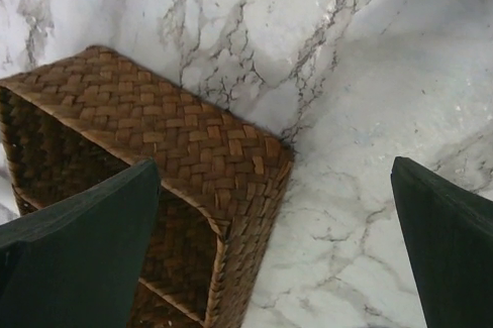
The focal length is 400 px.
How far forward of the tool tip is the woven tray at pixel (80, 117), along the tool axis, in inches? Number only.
2.8
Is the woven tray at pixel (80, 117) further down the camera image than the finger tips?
no
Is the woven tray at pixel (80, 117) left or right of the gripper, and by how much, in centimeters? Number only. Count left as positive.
11.9
